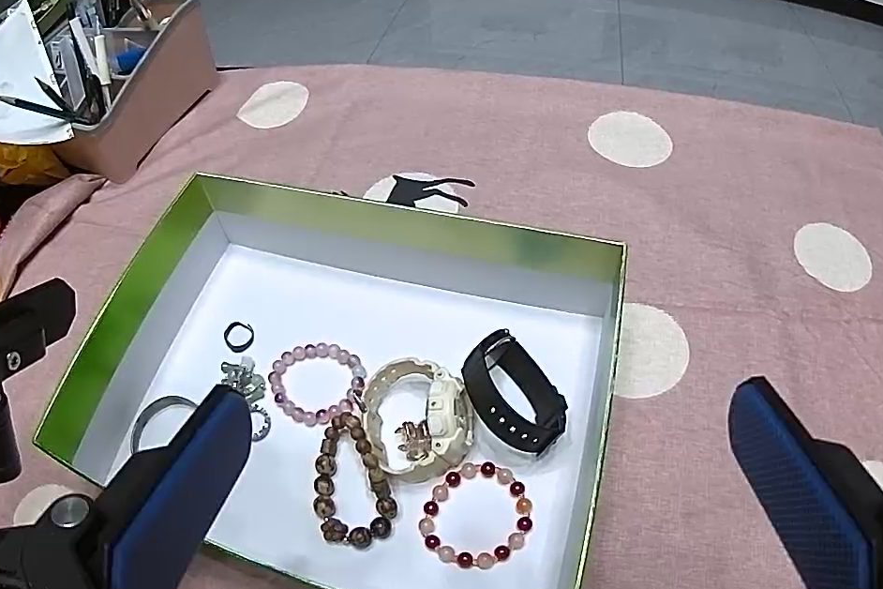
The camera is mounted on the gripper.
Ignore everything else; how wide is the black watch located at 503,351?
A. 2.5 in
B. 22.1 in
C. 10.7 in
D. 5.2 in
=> A. 2.5 in
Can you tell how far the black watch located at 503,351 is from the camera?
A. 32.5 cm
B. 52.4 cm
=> A. 32.5 cm
